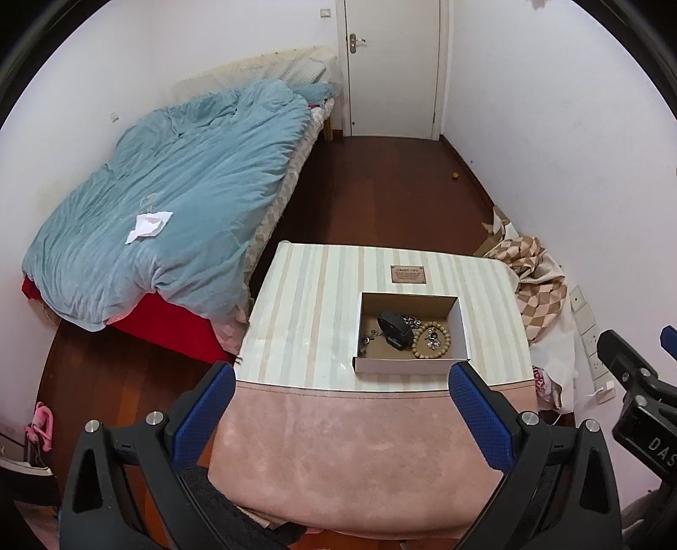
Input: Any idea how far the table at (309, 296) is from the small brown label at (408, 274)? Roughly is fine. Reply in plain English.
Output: The vector from the table at (309, 296) to the small brown label at (408, 274) has a length of 22 centimeters.
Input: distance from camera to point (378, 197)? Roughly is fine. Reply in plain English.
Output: Point (378, 197) appears at a camera distance of 150 centimeters.
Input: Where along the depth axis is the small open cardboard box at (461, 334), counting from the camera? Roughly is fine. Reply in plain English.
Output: Relative to the camera, the small open cardboard box at (461, 334) sits at a depth of 39 centimeters.
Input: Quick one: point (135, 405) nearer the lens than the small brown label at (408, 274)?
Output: Nope.
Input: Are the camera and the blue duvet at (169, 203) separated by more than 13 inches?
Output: Yep.
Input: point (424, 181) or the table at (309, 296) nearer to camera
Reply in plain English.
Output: Between point (424, 181) and the table at (309, 296), the one that comes first in depth is the table at (309, 296).
